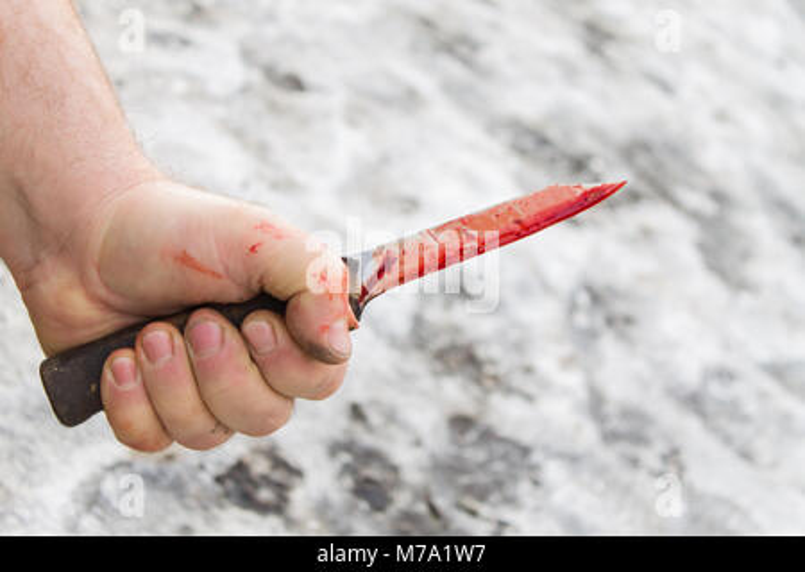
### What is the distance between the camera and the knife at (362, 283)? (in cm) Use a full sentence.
The distance between the lens and the knife at (362, 283) is 45.8 cm.

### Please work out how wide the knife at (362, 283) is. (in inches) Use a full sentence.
Side to side, the width of the knife at (362, 283) is about 0.9 in.

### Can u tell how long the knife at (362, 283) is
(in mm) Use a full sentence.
The estimate for the length of the knife at (362, 283) is 225 mm.

